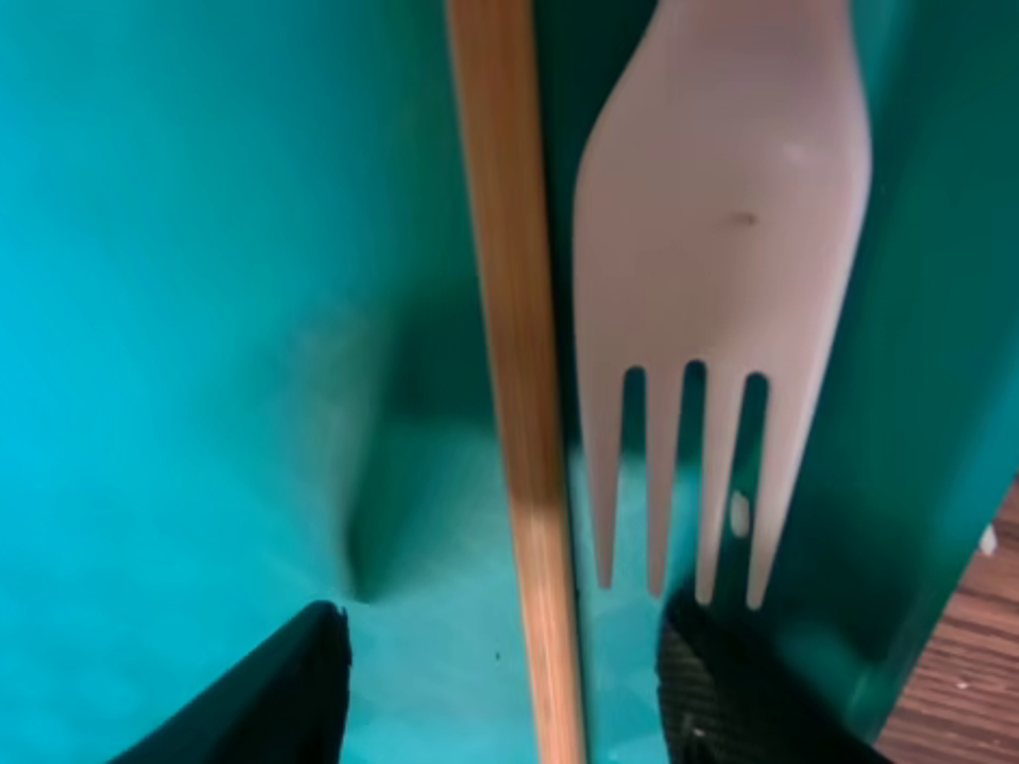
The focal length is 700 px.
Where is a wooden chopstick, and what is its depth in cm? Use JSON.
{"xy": [508, 324], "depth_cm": 7.5}
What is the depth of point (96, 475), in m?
0.10
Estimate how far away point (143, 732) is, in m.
0.13
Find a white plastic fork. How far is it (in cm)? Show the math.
Location: (724, 240)
Edge pixels: (573, 277), (841, 310)
Apparent span = √((841 − 573)² + (310 − 277)²) = 270 px
Physical span ≈ 2.5 cm
Distance from the camera = focal length × physical span / apparent span = 700 × 2.5 / 270 = 6.5 cm
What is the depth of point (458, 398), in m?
0.09
